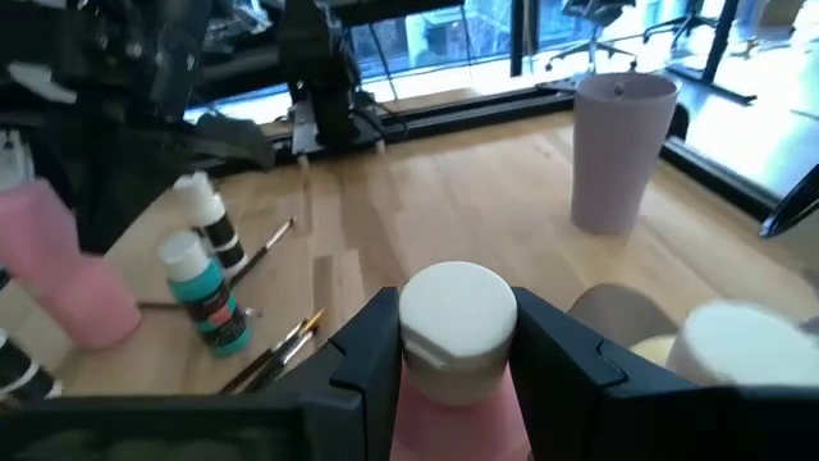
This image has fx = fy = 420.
Length of the paint bottle near (197, 283)?
=> About 10.1 centimetres
How far from the camera would you say the paint bottle near (197, 283) is?
=> About 28.1 centimetres
